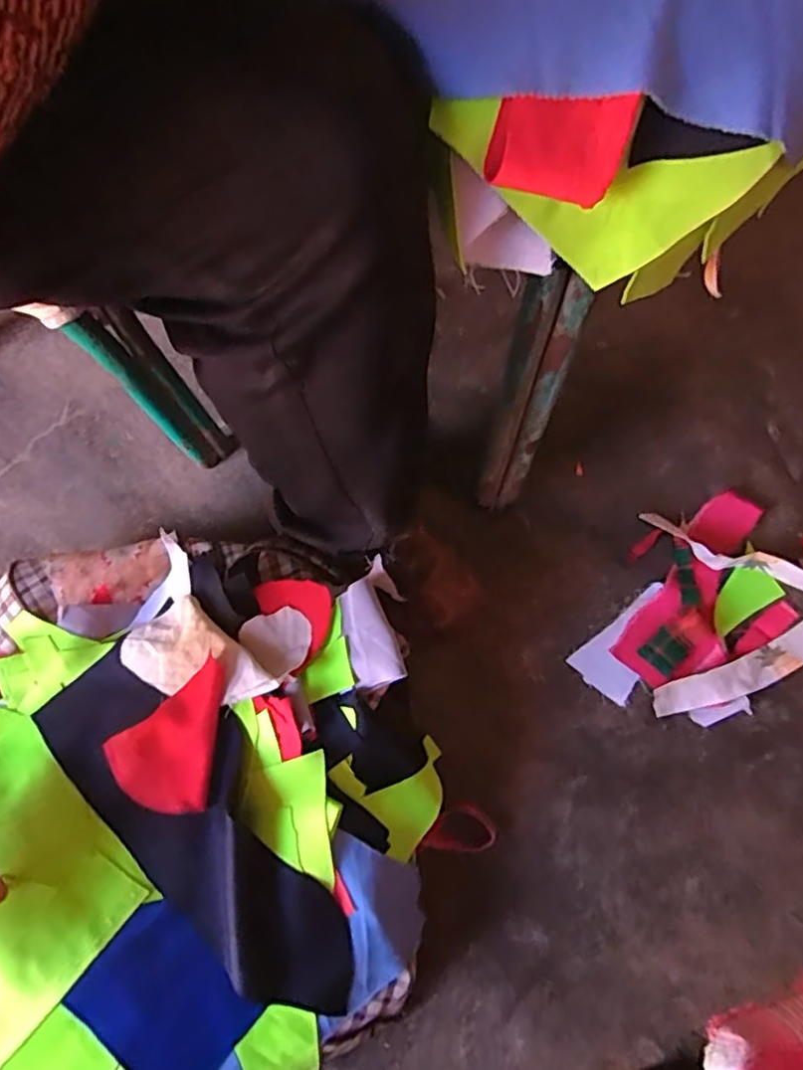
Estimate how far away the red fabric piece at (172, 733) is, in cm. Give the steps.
Edge pixels: (205, 661), (205, 809)
Actual size ≈ 12.0 cm
Size in pixels = 809 − 661 = 148 px
Focal length ≈ 640 px
Distance from the camera = focal length × actual size / size in pixels = 640 × 12.0 / 148 = 51.9 cm
